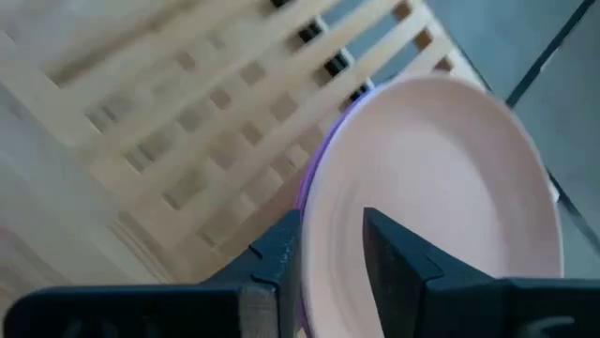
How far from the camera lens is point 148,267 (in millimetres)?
299

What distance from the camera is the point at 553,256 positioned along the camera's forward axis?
0.202 meters

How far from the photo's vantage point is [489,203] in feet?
0.680

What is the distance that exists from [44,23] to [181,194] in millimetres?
278

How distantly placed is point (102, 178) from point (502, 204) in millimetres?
247

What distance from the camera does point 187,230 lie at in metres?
0.160

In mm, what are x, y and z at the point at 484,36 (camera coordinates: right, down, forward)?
(1059, -794, 1787)

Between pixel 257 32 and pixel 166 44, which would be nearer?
pixel 257 32

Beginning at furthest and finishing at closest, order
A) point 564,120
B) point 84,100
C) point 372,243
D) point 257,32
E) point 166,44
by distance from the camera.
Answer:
point 564,120 > point 166,44 > point 257,32 > point 84,100 > point 372,243

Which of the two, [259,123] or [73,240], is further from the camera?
[73,240]

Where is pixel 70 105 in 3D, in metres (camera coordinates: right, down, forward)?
(-0.116, -0.032, 0.149)

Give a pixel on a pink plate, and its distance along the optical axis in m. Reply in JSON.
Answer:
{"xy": [430, 196], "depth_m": 0.187}

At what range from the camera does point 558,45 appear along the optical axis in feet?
6.712

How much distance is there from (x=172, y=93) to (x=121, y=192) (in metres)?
0.058

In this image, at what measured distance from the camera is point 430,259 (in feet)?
0.221

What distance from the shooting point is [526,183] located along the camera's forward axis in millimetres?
208

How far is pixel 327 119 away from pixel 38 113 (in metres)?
0.151

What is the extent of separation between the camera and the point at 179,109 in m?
0.165
